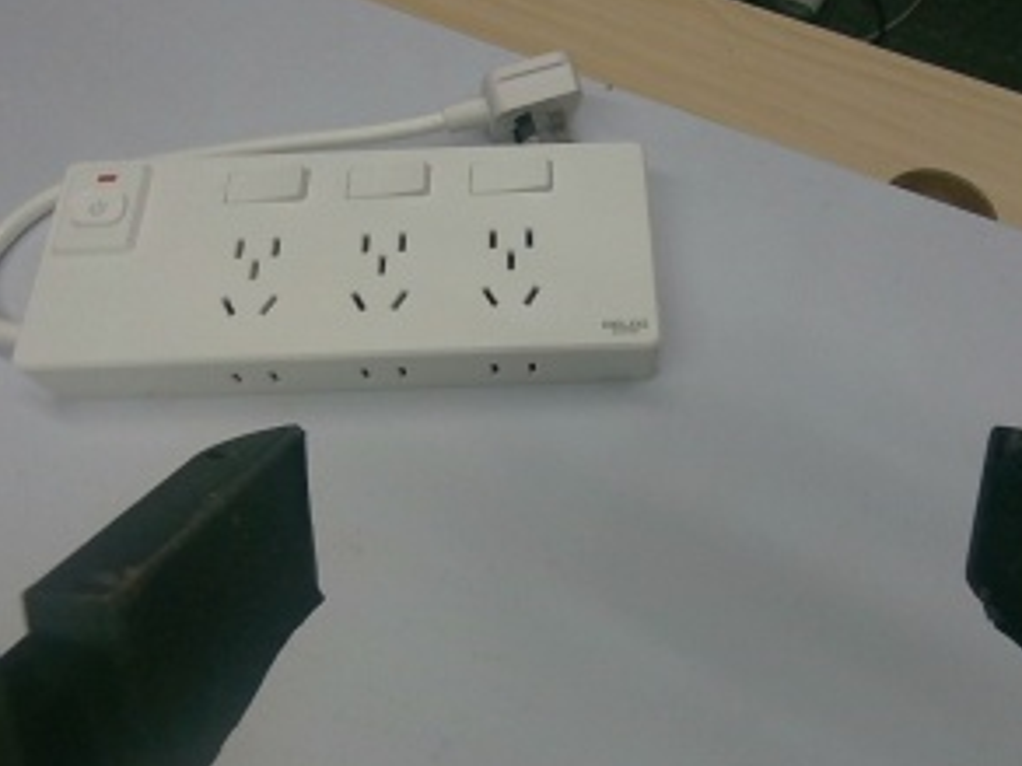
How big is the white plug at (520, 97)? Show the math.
Real size ~ 3.5 cm
Edges: (484, 97), (579, 97)
Apparent size = 579 - 484 = 95 px
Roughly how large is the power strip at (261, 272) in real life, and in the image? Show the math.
Real size ~ 20.8 cm
Edges: (37, 281), (652, 259)
Apparent size = sqrt((652 - 37)**2 + (281 - 259)**2) = 615 px
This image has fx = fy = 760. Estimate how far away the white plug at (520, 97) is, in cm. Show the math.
Depth = focal length * real size / apparent size = 760 * 3.5 / 95 = 28.0 cm
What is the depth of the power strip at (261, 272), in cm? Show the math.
Depth = focal length * real size / apparent size = 760 * 20.8 / 615 = 25.7 cm
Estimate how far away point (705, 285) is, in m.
0.28
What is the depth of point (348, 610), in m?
0.23
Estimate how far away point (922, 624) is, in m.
0.23
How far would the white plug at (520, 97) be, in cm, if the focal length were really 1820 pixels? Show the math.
Depth = focal length * real size / apparent size = 1820 * 3.5 / 95 = 67.1 cm
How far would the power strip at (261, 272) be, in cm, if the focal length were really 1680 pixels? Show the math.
Depth = focal length * real size / apparent size = 1680 * 20.8 / 615 = 56.8 cm
